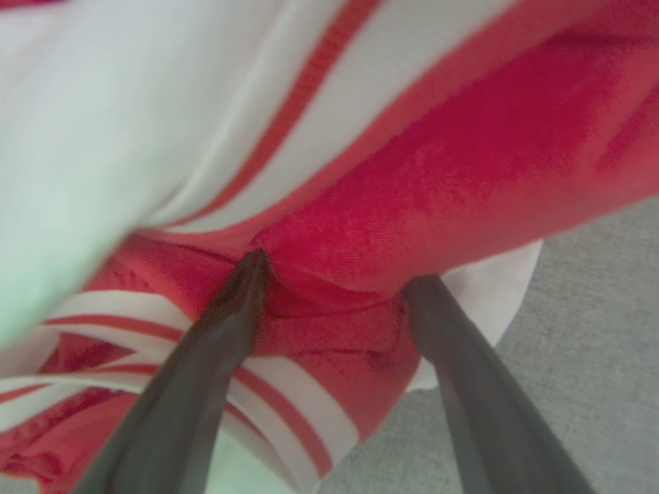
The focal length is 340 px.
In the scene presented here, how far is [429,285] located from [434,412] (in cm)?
4.1

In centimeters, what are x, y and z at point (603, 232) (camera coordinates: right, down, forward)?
(7.3, -0.4, 8.4)

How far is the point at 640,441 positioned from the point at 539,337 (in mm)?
51

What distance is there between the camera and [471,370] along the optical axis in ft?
0.215

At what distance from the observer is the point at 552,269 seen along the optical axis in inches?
3.41

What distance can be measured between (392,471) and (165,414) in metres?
0.076

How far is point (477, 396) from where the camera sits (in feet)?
0.203

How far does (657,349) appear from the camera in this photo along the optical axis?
89 mm

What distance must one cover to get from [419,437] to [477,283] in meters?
0.051

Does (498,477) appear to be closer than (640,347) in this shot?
Yes

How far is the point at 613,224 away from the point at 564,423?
0.197 ft

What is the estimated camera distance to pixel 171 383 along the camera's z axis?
0.211 feet

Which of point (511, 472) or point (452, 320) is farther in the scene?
point (452, 320)

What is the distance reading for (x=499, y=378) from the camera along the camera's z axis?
0.204 feet

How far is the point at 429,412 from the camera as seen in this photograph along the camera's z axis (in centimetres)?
9.8

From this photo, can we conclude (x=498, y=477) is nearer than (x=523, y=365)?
Yes

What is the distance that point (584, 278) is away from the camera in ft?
0.283

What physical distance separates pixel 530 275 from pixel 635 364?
0.141 feet

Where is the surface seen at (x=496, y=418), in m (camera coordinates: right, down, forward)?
(0.029, 0.030, 0.057)

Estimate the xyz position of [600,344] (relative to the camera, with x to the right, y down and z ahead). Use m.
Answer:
(0.076, 0.028, 0.089)

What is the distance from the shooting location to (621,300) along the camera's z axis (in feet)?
0.284
